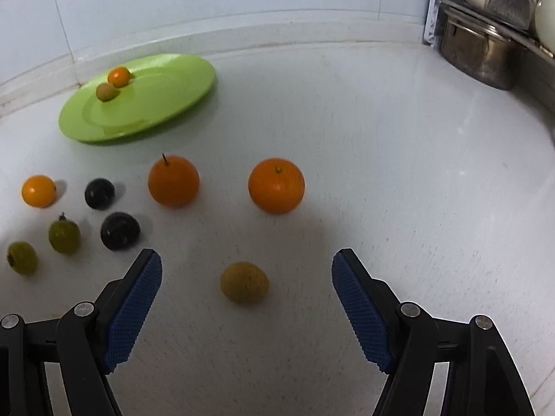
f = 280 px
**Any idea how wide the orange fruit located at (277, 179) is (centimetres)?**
4.0 cm.

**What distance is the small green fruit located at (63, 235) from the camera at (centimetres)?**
17.8 cm.

